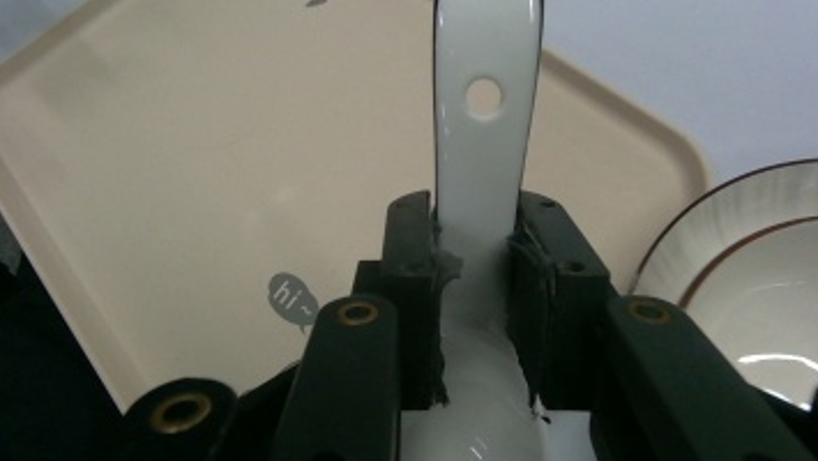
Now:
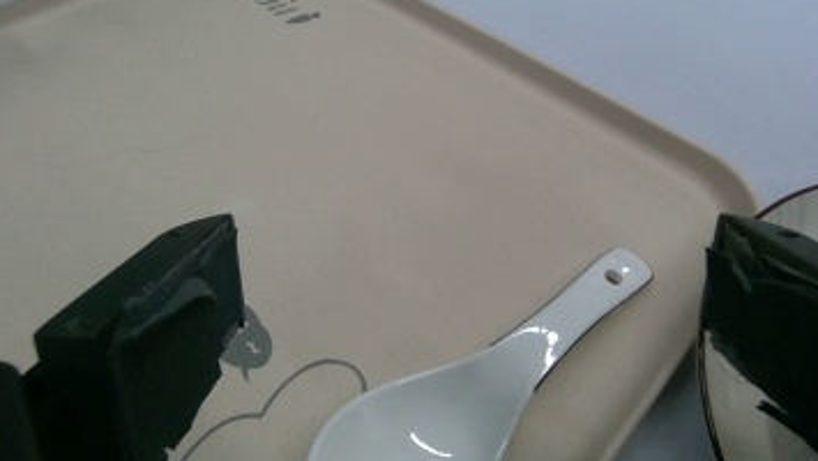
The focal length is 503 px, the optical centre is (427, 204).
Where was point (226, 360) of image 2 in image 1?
[290, 321]
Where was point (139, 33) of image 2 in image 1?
[183, 28]
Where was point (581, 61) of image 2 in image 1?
[577, 25]
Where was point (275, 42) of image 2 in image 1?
[297, 29]
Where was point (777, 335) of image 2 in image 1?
on the gripper
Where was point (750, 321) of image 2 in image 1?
on the gripper
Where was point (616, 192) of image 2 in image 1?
[591, 168]
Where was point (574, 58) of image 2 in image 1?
[570, 23]
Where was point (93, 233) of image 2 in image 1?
[181, 223]
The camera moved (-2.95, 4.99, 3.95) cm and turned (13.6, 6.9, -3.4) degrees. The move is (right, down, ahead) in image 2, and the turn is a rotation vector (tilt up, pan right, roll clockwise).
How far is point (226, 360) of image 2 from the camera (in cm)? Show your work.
In image 1: (290, 321)
Lens distortion: small
With the camera's turn undone = (290, 321) rotated by (-13.6, -6.9, 3.4) degrees = (195, 454)
Disparity in y = 454 - 360 = 94 px
Pixels from centre = 454 - 204 = 250 px
Depth = (focal length * move down - pixels from centre * move ahead) / disparity = (503 * 4.99 - 250 * 3.95) / 94 = (2509.97 - 987.5) / 94 = 1522.47 / 94 = 16.2 cm
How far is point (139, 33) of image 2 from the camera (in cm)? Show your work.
In image 1: (183, 28)
Lens distortion: small
With the camera's turn undone = (183, 28) rotated by (-13.6, -6.9, 3.4) degrees = (128, 131)
Disparity in y = 131 - 33 = 98 px
Pixels from centre = 131 - 204 = -73 px
Depth = (focal length * move down - pixels from centre * move ahead) / disparity = (503 * 4.99 - (-73) * 3.95) / 98 = (2509.97 - (-288.35)) / 98 = 2798.32 / 98 = 28.6 cm
